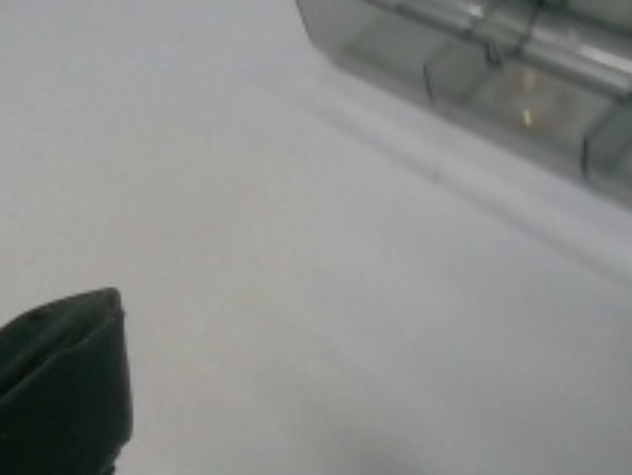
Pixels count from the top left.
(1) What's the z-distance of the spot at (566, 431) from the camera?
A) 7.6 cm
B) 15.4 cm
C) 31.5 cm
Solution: B
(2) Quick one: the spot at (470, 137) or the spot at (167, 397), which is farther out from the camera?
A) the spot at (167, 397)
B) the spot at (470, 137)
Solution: B
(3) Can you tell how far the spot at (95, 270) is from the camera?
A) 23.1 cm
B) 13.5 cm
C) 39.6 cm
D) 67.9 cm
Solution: A
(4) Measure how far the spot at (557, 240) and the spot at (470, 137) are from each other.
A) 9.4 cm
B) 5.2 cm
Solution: B
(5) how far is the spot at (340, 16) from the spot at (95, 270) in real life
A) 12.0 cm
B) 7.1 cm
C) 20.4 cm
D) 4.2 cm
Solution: A
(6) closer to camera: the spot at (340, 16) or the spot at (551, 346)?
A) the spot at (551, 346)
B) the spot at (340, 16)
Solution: A
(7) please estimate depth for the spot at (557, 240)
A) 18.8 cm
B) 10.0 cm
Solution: A
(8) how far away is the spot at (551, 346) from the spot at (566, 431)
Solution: 2.4 cm
